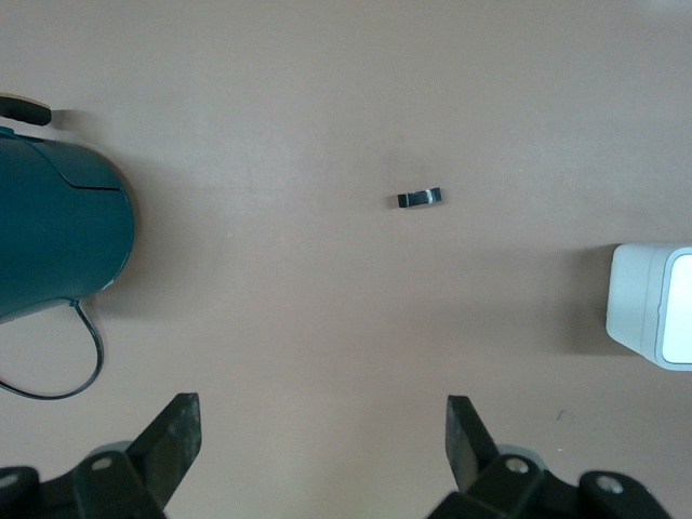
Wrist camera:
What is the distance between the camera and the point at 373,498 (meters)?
0.670
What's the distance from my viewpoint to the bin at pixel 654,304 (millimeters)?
499
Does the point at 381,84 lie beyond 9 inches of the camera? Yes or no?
yes
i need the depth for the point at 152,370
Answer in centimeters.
65.4
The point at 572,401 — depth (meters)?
0.633
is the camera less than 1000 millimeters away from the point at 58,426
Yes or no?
yes
